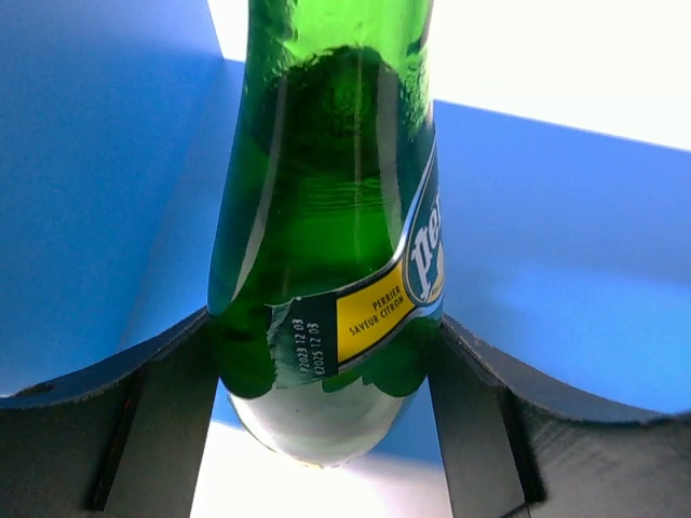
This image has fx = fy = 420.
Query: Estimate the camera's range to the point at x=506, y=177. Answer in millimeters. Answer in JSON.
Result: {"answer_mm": 234}
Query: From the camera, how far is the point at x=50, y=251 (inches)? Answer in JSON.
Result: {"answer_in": 5.3}
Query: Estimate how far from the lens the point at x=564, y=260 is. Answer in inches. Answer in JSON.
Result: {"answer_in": 8.7}
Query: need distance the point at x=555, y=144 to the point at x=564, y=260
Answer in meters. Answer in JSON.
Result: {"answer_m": 0.071}
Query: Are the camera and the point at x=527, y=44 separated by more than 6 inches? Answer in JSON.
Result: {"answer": true}
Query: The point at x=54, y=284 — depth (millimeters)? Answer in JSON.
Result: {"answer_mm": 140}
